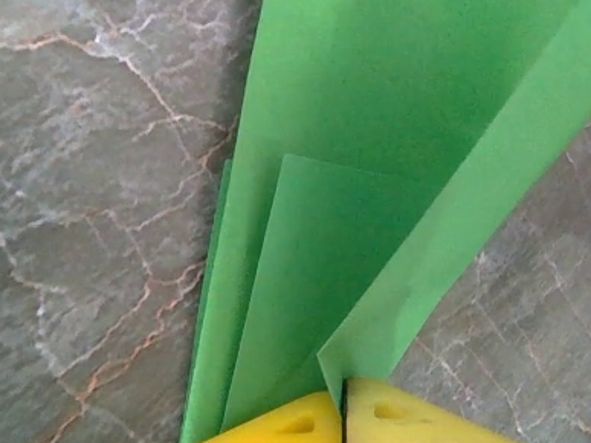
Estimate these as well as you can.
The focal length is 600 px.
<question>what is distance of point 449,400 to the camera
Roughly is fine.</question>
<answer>~11 cm</answer>
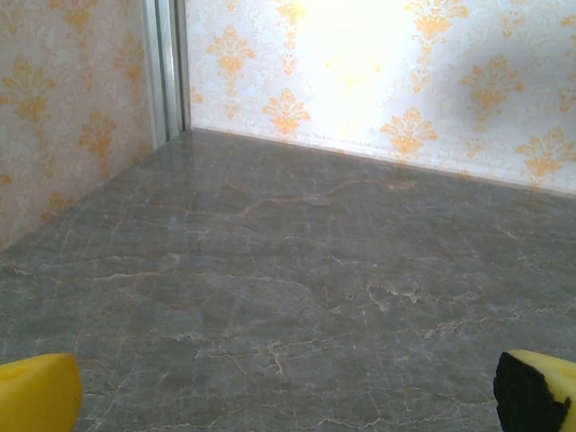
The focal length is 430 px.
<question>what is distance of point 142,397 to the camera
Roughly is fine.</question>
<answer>~22 cm</answer>
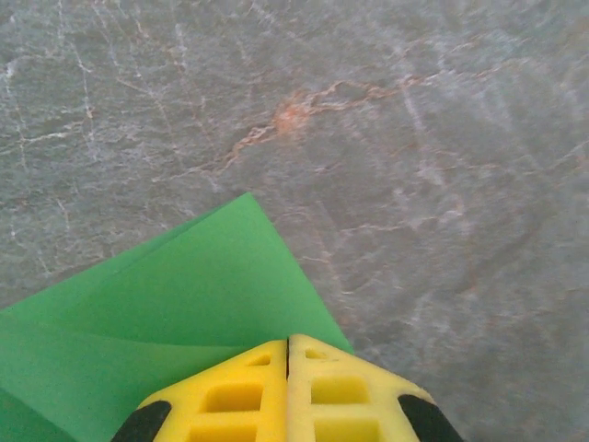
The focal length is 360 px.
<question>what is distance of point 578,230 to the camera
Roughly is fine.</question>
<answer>~20 cm</answer>
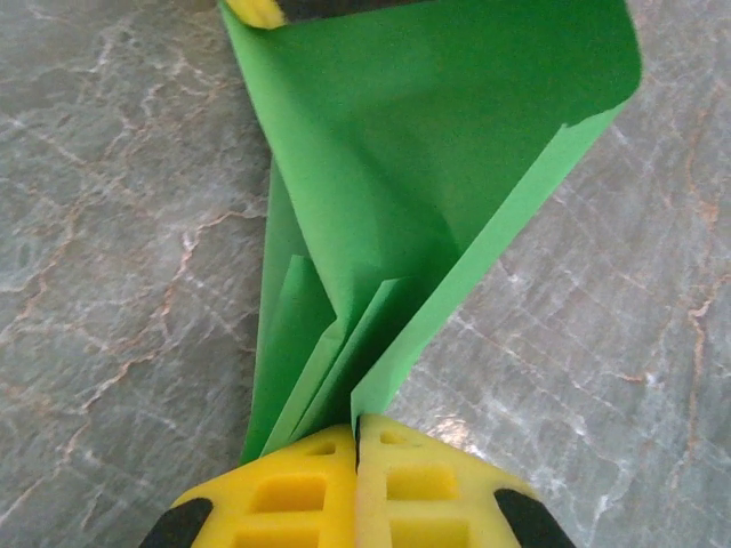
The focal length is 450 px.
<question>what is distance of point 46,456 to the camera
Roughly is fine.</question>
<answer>~8 cm</answer>
